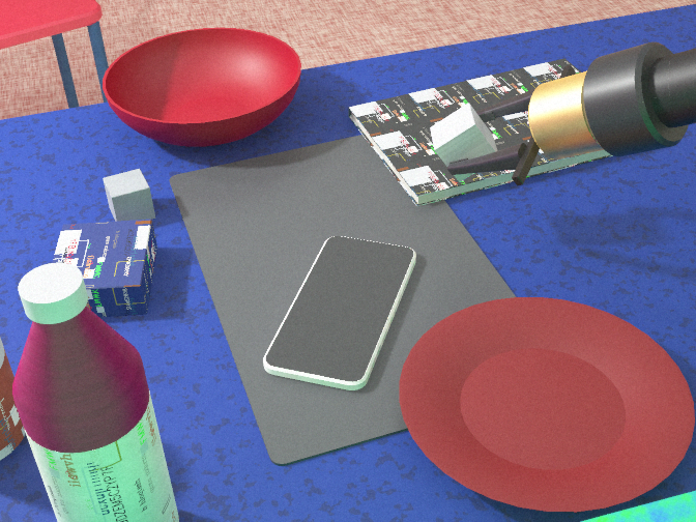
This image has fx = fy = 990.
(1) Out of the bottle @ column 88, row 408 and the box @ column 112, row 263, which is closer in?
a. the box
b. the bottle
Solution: b
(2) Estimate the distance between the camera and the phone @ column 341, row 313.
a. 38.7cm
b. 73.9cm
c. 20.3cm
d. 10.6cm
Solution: b
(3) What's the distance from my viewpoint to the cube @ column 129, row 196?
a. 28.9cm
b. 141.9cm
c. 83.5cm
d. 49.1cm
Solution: c
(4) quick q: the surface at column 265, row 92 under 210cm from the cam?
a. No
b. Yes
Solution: b
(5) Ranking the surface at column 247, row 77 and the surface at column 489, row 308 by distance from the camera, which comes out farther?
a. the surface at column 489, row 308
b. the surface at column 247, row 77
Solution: b
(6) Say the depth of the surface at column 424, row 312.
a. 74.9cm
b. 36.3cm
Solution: a
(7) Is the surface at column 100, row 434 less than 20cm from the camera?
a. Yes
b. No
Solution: b
